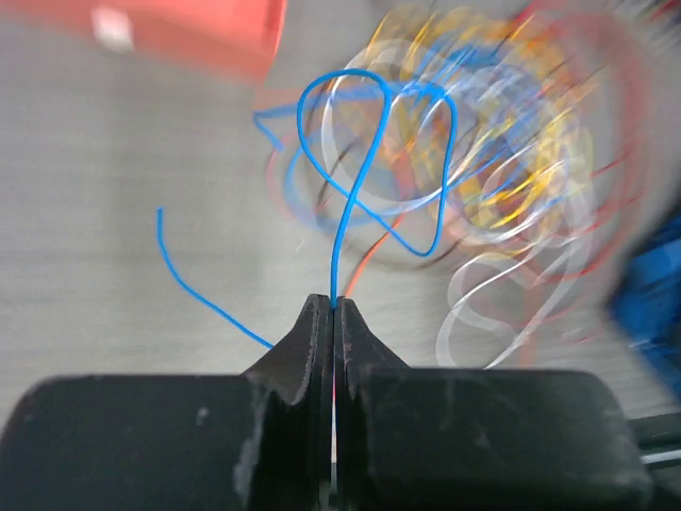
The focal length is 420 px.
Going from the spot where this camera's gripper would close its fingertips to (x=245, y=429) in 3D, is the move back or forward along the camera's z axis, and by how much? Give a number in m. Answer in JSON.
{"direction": "back", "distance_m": 0.116}

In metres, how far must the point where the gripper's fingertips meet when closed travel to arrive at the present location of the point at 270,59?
0.172

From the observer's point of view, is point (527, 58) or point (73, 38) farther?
point (527, 58)

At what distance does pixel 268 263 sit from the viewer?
0.310 metres

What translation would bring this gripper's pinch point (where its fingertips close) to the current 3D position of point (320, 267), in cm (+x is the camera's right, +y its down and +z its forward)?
(-1.3, -1.1, 17.4)

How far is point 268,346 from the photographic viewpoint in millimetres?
314

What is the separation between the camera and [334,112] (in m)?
0.319

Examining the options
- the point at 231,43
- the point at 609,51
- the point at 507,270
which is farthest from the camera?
the point at 609,51

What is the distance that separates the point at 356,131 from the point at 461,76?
3.90 inches

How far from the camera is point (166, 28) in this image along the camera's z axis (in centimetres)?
23.5

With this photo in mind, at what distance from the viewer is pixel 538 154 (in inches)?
14.38

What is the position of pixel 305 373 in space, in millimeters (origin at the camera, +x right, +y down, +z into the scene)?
(-7, 22, 81)

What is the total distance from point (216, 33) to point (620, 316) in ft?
1.412

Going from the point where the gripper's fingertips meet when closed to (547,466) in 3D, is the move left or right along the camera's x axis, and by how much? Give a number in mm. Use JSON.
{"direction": "right", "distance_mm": 18}

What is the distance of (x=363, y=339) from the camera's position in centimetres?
10.2

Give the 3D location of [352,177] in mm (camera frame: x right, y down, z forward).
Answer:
(9, -63, 327)

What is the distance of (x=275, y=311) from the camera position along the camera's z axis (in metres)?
0.314

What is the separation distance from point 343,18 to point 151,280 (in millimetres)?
240

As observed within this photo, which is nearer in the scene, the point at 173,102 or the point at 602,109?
the point at 173,102

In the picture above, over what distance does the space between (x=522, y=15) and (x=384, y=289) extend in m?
0.273

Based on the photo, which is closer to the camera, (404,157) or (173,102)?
(173,102)

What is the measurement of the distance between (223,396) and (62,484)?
0.012 meters

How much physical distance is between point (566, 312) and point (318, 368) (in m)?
0.391

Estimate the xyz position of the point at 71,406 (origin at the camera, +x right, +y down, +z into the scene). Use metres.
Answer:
(-0.021, 0.012, 0.032)

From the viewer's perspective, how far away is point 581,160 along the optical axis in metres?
0.400

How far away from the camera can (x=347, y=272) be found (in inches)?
13.00

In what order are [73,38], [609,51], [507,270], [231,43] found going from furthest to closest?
[609,51] → [507,270] → [73,38] → [231,43]
